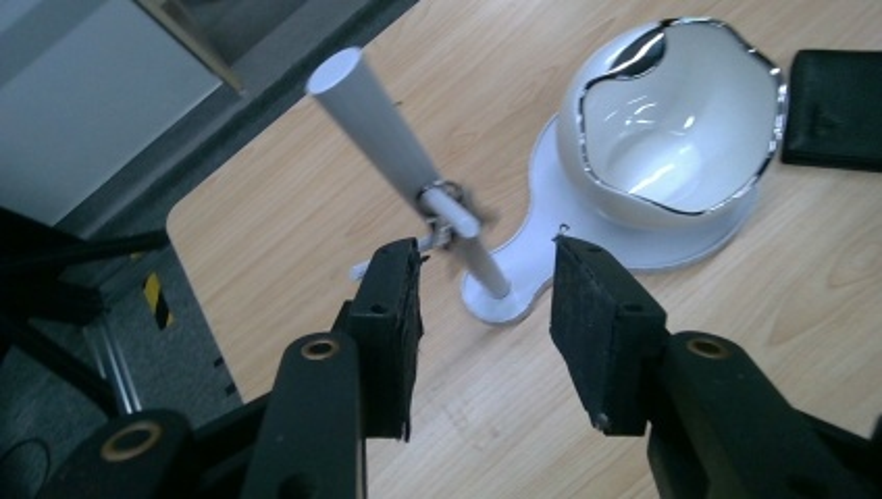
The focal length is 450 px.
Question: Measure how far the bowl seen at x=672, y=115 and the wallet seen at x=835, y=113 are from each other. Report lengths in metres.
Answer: approximately 0.107 m

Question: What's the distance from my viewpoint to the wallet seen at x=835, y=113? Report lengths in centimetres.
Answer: approximately 32.0 cm

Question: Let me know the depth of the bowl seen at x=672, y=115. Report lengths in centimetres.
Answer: approximately 34.6 cm

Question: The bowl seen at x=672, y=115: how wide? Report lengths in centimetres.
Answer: approximately 12.4 cm

